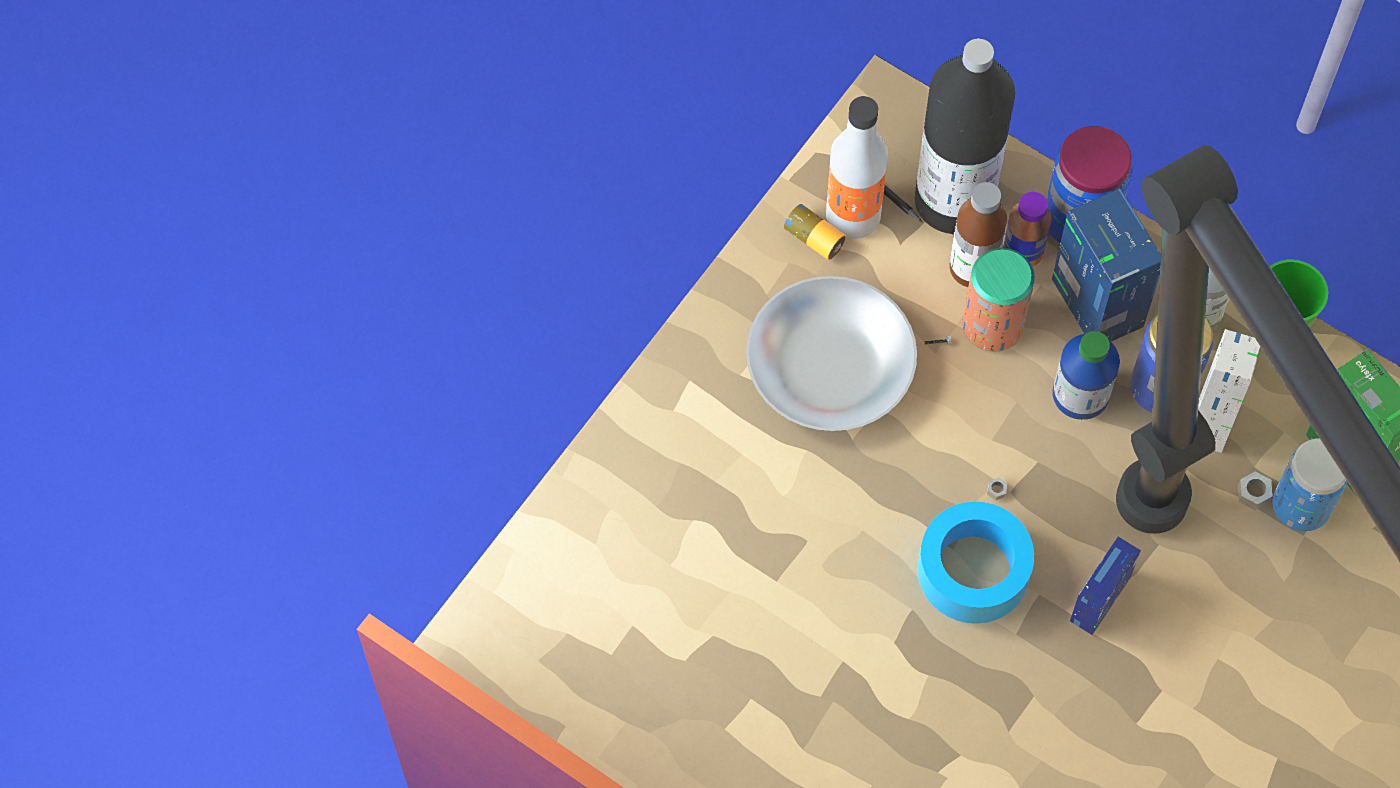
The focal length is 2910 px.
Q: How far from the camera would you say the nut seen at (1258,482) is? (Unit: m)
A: 3.04 meters
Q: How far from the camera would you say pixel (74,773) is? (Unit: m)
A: 3.85 meters
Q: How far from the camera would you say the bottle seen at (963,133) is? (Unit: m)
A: 2.97 meters
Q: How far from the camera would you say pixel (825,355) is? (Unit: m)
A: 3.11 meters
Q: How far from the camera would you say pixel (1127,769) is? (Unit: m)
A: 2.92 meters
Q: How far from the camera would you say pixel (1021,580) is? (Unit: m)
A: 2.96 meters
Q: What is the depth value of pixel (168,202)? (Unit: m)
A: 4.20 meters
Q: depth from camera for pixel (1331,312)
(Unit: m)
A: 4.13 meters
